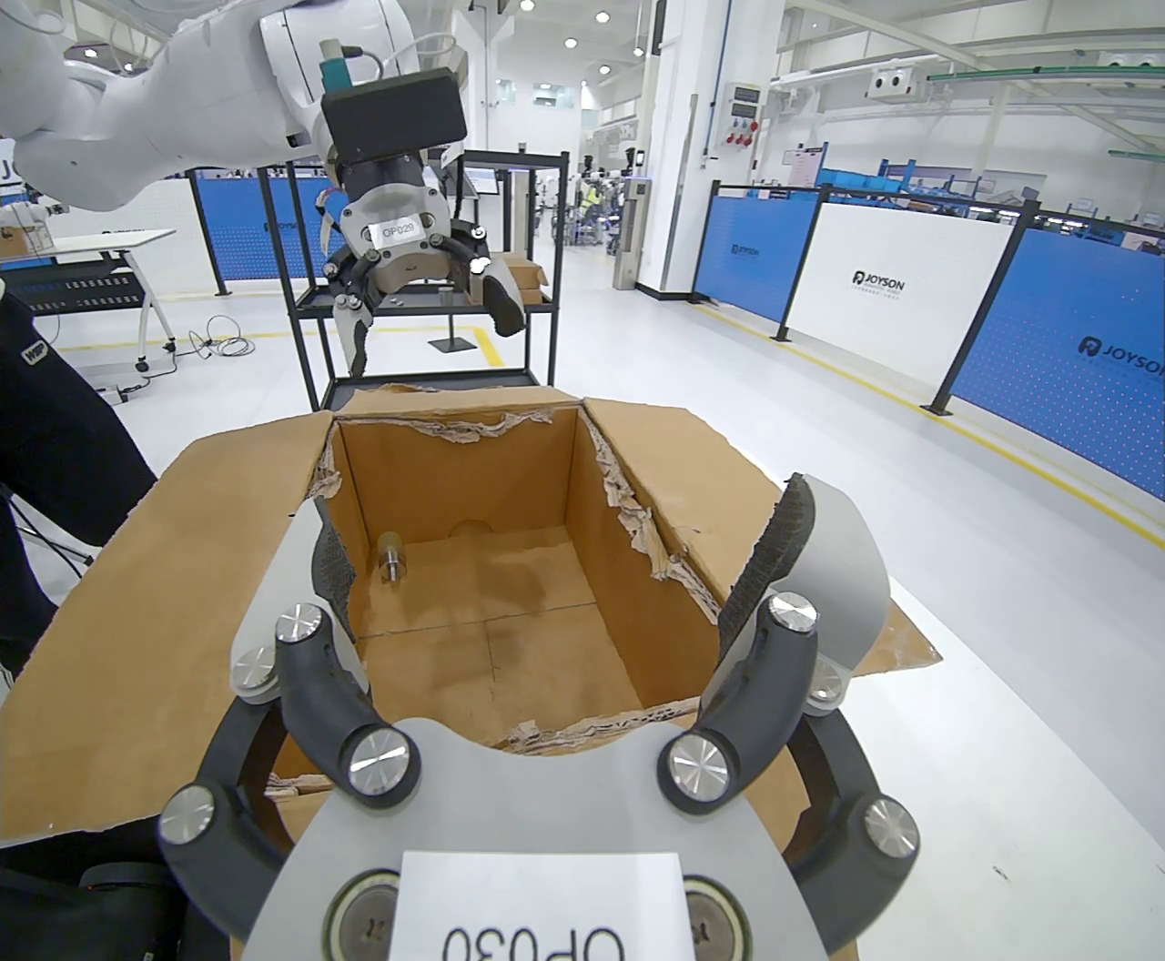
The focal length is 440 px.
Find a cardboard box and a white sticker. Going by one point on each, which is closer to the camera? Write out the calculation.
Cardboard box: at (580, 541), depth ≈ 45.7 cm
White sticker: at (398, 231), depth ≈ 29.5 cm
Comparison: 29.5 < 45.7
Answer: white sticker
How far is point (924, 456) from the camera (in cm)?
197.0
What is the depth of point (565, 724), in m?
0.331
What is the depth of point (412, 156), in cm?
29.3
